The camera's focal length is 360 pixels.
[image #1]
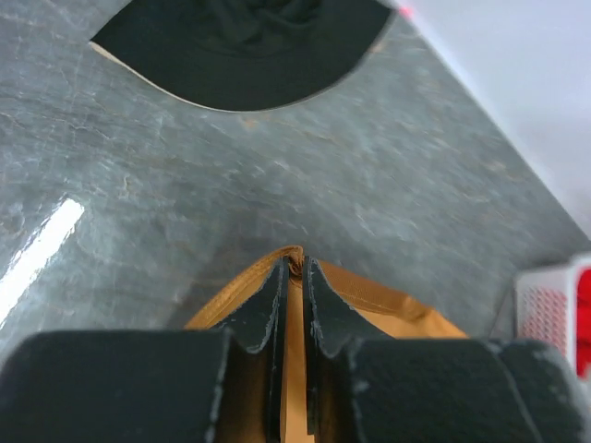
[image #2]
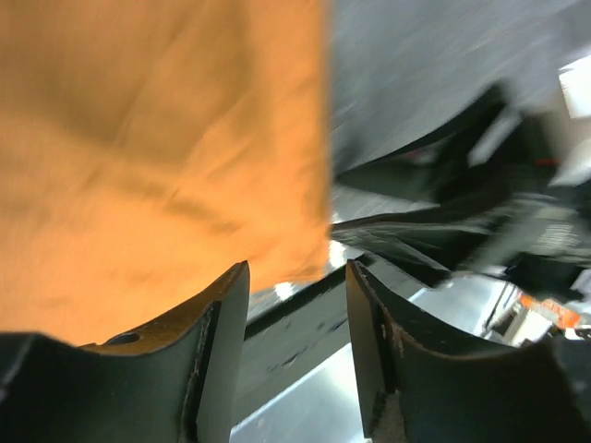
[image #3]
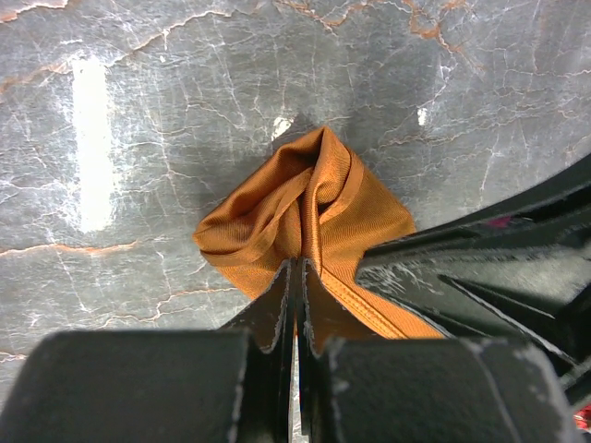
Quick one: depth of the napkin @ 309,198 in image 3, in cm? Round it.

15

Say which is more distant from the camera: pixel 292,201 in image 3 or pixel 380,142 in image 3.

pixel 380,142 in image 3

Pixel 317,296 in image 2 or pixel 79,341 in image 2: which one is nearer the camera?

pixel 79,341 in image 2

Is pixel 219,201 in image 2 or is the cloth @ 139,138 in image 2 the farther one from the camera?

pixel 219,201 in image 2

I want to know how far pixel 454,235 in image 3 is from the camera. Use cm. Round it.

14

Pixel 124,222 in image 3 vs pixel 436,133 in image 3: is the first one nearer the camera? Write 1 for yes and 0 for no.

1

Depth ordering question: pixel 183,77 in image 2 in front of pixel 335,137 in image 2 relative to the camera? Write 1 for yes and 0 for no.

1

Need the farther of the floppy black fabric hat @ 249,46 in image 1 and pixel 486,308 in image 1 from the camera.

pixel 486,308 in image 1

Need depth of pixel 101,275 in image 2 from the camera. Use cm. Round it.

19

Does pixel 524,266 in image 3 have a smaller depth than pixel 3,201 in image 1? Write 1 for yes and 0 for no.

1

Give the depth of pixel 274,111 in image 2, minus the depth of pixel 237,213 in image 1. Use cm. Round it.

-18

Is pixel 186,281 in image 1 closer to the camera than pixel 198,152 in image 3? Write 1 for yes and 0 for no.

0

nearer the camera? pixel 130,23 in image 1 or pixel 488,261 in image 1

pixel 130,23 in image 1

